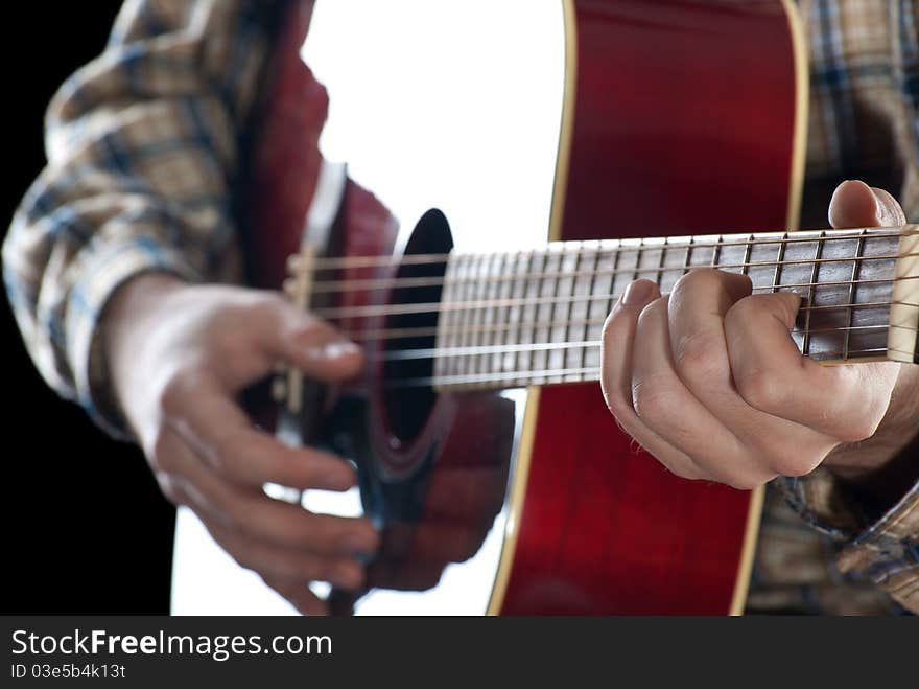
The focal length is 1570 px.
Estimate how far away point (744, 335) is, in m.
0.457
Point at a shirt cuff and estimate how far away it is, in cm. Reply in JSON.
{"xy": [92, 312], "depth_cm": 74.0}
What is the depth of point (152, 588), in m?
0.898
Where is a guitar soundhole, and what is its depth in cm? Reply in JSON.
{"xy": [417, 330], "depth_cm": 62.6}
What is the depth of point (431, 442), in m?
0.620
